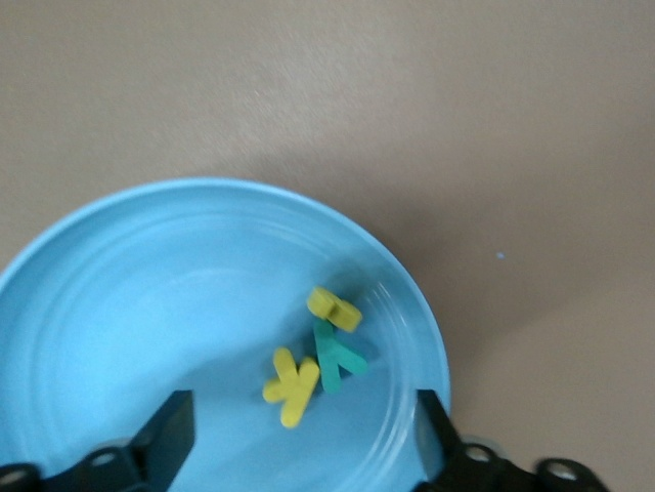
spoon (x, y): Spoon not found.
pixel of the blue plate: (124,309)
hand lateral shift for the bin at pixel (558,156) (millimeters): No bin visible.
